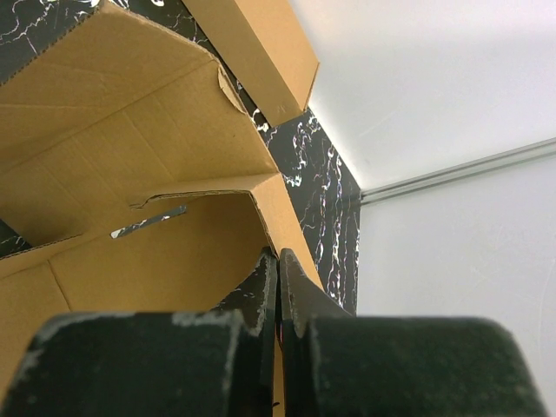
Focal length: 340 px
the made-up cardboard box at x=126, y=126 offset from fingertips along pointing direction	59 millimeters.
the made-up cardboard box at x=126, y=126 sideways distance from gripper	Left 74 millimeters.
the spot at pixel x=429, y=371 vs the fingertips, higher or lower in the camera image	Lower.
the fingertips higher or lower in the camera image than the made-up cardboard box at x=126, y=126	Lower.
